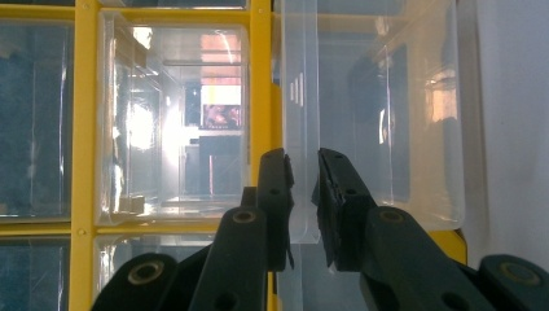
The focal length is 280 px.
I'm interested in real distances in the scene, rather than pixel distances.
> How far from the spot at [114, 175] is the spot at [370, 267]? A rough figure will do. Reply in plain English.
The spot at [114, 175] lies at a distance from the spot at [370, 267] of about 6 inches.
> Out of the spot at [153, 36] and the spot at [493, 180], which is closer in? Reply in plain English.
Between the spot at [153, 36] and the spot at [493, 180], the one closer to the camera is the spot at [493, 180].
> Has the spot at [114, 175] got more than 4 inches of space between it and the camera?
yes
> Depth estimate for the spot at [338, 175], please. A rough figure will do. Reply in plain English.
The depth of the spot at [338, 175] is 3 inches.
